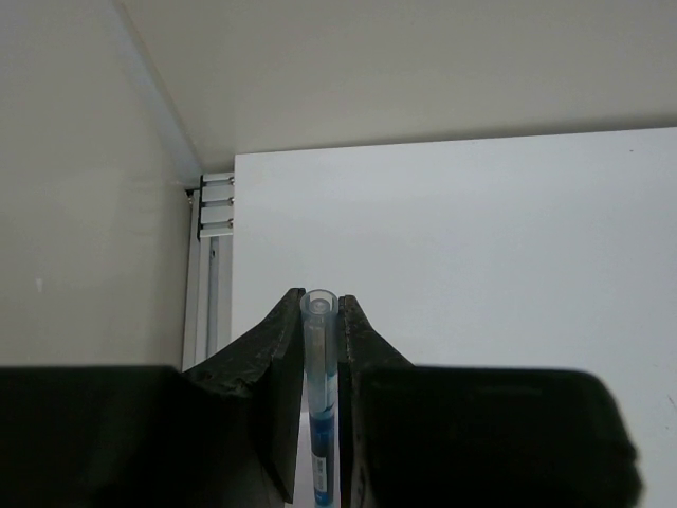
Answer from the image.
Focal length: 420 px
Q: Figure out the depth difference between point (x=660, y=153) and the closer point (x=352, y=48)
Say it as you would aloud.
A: Four inches
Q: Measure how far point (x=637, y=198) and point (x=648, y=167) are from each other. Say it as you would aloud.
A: Two inches
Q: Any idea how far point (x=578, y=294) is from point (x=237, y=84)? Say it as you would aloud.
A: Fifteen inches
